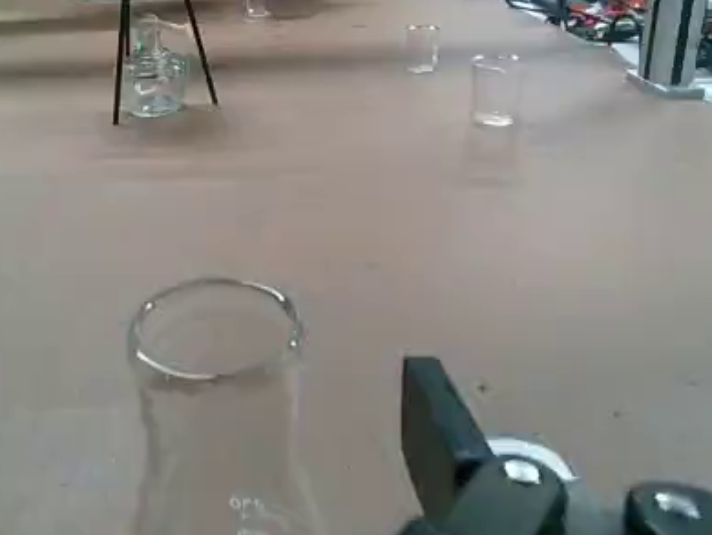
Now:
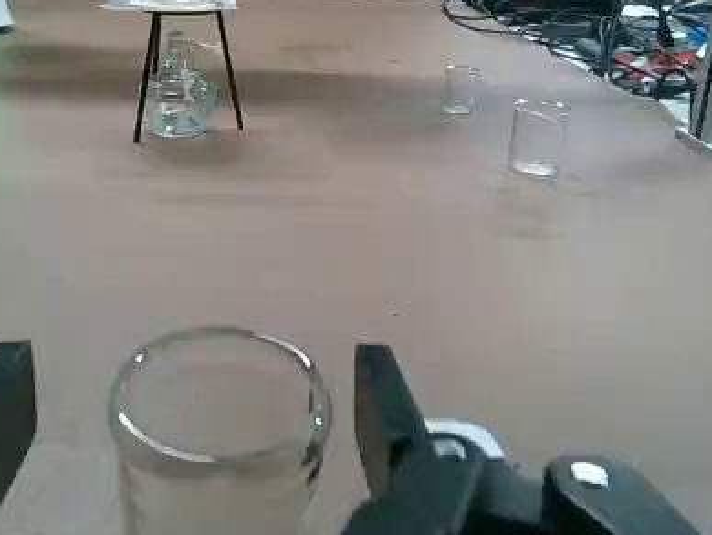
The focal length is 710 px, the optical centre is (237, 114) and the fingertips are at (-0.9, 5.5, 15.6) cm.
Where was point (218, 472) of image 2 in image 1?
[216, 387]
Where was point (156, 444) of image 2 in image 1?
[169, 370]
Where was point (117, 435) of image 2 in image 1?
[136, 369]
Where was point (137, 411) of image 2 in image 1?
[151, 347]
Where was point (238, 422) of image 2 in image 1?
[231, 363]
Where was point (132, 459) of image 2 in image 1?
[149, 383]
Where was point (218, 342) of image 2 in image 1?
[210, 290]
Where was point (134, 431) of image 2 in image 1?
[151, 364]
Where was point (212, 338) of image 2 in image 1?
[205, 287]
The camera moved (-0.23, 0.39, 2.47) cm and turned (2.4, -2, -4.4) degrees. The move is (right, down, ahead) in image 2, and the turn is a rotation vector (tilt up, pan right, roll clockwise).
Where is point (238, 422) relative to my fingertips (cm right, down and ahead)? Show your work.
Same point in image 1: (231, 363)
Lens distortion: small
Without the rotation = (231, 363) rotated by (-2.4, 2, 4.4) degrees = (235, 397)
Disparity in y = 397 − 422 = -25 px
Pixels from centre = 397 − 114 = 283 px
Depth = (focal length × move down − pixels from centre × move ahead) / disparity = (710 × 0.39 − 283 × 2.47) / (-25) = (276.9 − 699.01) / (-25) = -422.11 / (-25) = 16.9 cm
Right of the camera = (x − centre x) × depth / focal length = (238 − 237) × 16.9 / 710 = 0.0 cm
Down from the camera = (y − centre y) × depth / focal length = (422 − 114) × 16.9 / 710 = 7.3 cm
Offset = (right, down, depth) − fingertips = (0.0, 7.3, 16.9) − (-0.9, 5.5, 15.6) = (0.9, 1.8, 1.3) cm
Between the fingers? no
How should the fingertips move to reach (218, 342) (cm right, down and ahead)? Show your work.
Same point in image 1: (210, 290)
Lens distortion: small, but there's too little parallax to triangulate reliably
Depth by eye ≈ 19.8 cm
Right of the camera = (x − centre x) × depth / focal length = (218 − 237) × 19.8 / 710 = -0.5 cm
Down from the camera = (y − centre y) × depth / focal length = (342 − 114) × 19.8 / 710 = 6.4 cm
Offset = (right, down, depth) − fingertips = (-0.5, 6.4, 19.8) − (-0.9, 5.5, 15.6) = (0.4, 0.9, 4.2) cm
Between the fingers? no
